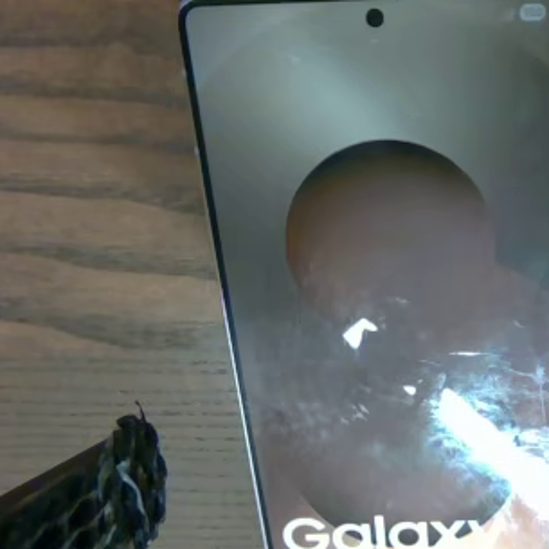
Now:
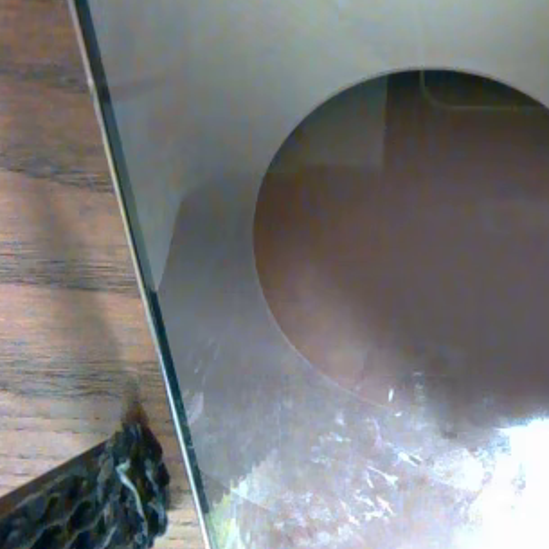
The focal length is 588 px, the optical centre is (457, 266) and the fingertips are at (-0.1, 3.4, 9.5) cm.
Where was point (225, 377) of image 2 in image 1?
[265, 326]
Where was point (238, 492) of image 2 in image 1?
[270, 404]
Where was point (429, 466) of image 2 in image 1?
[391, 380]
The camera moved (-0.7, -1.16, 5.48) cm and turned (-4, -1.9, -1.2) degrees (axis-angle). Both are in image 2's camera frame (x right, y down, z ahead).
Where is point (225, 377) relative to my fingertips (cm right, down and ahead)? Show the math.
In image 1: (265, 326)
Lens distortion: small
Corrected for the turn = (265, 326) rotated by (4, 1.9, 1.2) degrees = (286, 281)
Shift in y = 281 - 377 = -96 px
Pixels from centre = 281 - 266 = 15 px
Depth = (focal length * move down - pixels from centre * move ahead) / shift = (588 * (-1.16) - 15 * 5.48) / (-96) = (-682.08 - 82.2) / (-96) = -764.28 / (-96) = 8.0 cm
Right of the camera = (x - centre x) * depth / focal length = (225 - 457) * 8.0 / 588 = -3.2 cm
Down from the camera = (y - centre y) * depth / focal length = (377 - 266) * 8.0 / 588 = 1.5 cm
Offset = (right, down, depth) - fingertips = (-3.2, 1.5, 8.0) - (-0.1, 3.4, 9.5) = (-3.1, -1.9, -1.5) cm
If I closed now, would that point be between the fingertips? no
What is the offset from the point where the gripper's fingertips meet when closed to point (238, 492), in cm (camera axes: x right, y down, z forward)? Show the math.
In image 1: (270, 404)
Lens distortion: small
Corrected for the turn = (270, 404) rotated by (4, 1.9, 1.2) degrees = (291, 357)
Shift in y = 357 - 492 = -135 px
Pixels from centre = 357 - 266 = 91 px
Depth = (focal length * move down - pixels from centre * move ahead) / shift = (588 * (-1.16) - 91 * 5.48) / (-135) = (-682.08 - 498.68) / (-135) = -1180.76 / (-135) = 8.7 cm
Right of the camera = (x - centre x) * depth / focal length = (238 - 457) * 8.7 / 588 = -3.2 cm
Down from the camera = (y - centre y) * depth / focal length = (492 - 266) * 8.7 / 588 = 3.3 cm
Offset = (right, down, depth) - fingertips = (-3.2, 3.3, 8.7) - (-0.1, 3.4, 9.5) = (-3.1, -0.1, -0.8) cm
If I closed now, would that point be between the fingertips? maybe
